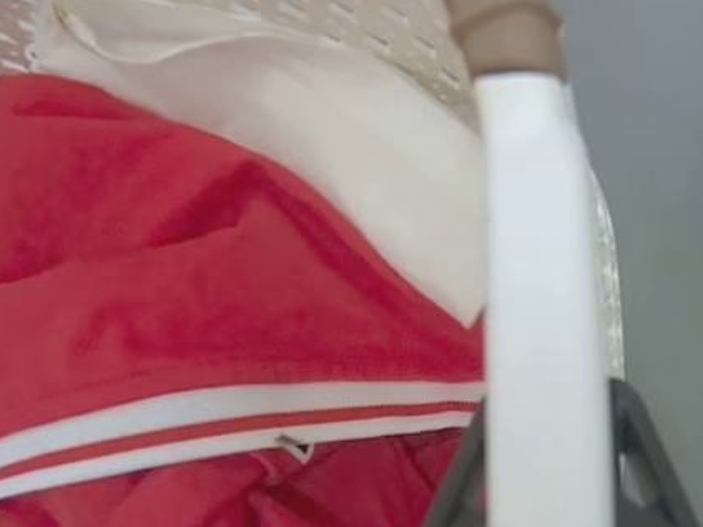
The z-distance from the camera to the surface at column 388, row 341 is 0.18m.
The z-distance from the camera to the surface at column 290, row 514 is 0.18m.
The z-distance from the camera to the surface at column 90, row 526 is 0.19m.
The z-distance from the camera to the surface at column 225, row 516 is 0.18m.
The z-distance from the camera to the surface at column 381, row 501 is 0.18m.
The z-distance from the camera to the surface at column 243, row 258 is 0.18m.
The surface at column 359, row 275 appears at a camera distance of 0.19m.
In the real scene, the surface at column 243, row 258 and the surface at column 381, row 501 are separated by 0.06m, point to point.
